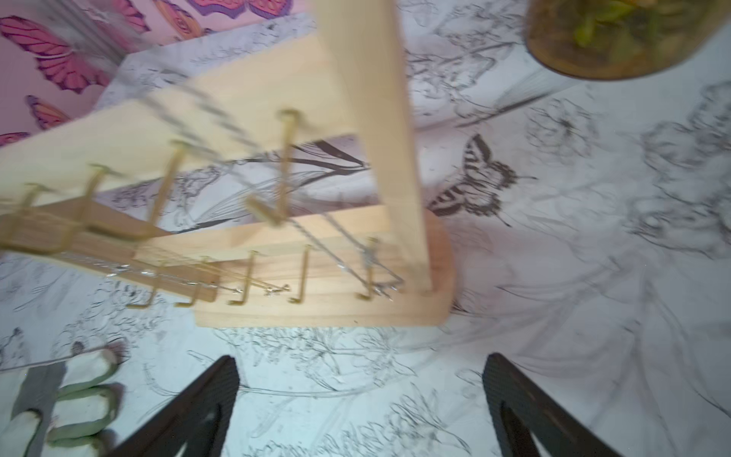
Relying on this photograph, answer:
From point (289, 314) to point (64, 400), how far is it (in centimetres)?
27.5

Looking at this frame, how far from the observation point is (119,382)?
269mm

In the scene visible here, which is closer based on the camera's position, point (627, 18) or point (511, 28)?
point (627, 18)

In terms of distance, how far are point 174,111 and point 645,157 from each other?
0.973 ft

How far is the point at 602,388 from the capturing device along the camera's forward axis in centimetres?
15.7

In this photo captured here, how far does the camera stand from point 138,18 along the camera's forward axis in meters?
0.55

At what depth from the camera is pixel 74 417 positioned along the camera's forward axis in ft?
0.85

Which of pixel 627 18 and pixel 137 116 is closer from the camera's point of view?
pixel 137 116

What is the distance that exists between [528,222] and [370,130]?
0.20 meters

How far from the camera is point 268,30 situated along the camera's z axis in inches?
17.06

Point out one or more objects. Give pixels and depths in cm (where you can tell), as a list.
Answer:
- potted plant (616, 39): 19.8 cm
- work glove (71, 395): 27.2 cm
- stand (379, 139): 6.3 cm
- thin silver necklace (316, 242)

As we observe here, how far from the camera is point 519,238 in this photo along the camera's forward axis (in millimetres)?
201

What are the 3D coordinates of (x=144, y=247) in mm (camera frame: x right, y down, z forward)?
(-153, 16, 184)

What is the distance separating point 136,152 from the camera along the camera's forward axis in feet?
0.28

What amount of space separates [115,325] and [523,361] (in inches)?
16.36

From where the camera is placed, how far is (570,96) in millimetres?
230

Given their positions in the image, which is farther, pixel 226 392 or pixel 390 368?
pixel 390 368

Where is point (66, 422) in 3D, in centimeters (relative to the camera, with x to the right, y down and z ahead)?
(-29.9, 18.9, 26.2)
